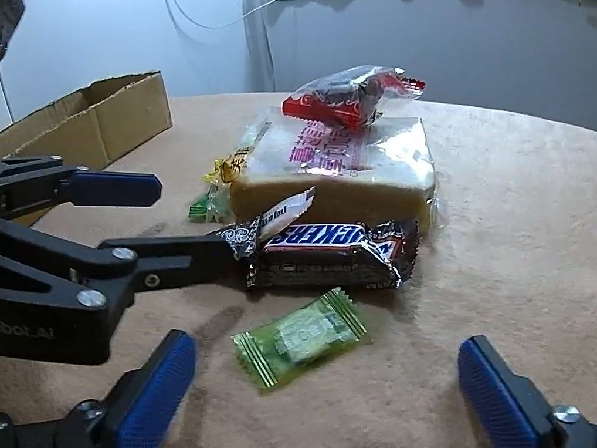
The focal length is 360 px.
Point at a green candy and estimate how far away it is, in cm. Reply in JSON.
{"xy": [300, 337], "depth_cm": 13.1}
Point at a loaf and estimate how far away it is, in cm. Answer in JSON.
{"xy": [339, 167], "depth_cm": 17.7}
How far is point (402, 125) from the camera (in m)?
0.208
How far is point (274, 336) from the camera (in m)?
0.133
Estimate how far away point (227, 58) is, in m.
0.698
